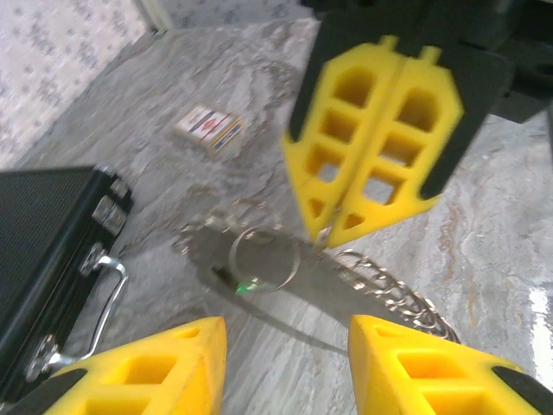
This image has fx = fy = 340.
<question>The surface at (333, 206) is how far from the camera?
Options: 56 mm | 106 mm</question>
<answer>106 mm</answer>
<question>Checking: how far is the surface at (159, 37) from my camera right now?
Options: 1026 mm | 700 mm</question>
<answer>700 mm</answer>
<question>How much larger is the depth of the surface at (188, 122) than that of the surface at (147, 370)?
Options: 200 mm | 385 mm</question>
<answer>385 mm</answer>
